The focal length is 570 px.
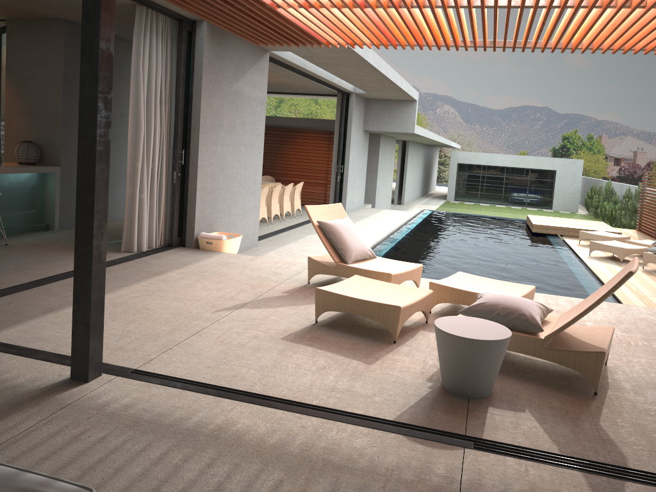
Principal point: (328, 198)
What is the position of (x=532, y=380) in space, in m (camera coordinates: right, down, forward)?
(1.37, 1.22, 3.78)

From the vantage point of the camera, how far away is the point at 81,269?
319 centimetres

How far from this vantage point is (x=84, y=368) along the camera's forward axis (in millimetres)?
3230

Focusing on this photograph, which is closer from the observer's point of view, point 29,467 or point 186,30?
point 29,467

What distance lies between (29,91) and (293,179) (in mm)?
12854

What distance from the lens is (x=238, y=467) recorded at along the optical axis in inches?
98.2

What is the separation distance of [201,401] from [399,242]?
8.35 m

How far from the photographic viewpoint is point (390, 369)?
3794 millimetres

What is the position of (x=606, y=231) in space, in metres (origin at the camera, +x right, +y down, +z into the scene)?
(6.68, 0.79, 13.55)

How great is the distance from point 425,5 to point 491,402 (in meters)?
3.52

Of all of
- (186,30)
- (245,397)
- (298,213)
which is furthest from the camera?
(298,213)

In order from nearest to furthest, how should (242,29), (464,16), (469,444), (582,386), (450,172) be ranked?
(469,444)
(582,386)
(464,16)
(242,29)
(450,172)

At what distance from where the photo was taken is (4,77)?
8.74 m

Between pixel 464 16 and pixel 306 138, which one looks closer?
pixel 464 16

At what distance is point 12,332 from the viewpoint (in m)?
3.98

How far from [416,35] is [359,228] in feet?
22.1

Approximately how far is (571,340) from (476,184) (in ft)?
92.1

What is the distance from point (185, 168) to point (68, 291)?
2790mm

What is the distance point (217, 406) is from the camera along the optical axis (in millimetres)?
3057

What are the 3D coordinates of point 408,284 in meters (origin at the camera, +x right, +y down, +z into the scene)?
(0.90, 0.96, 6.33)

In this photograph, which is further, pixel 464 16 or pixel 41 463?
pixel 464 16

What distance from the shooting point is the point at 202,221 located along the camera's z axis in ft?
25.1

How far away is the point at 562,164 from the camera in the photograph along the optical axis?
1172 inches
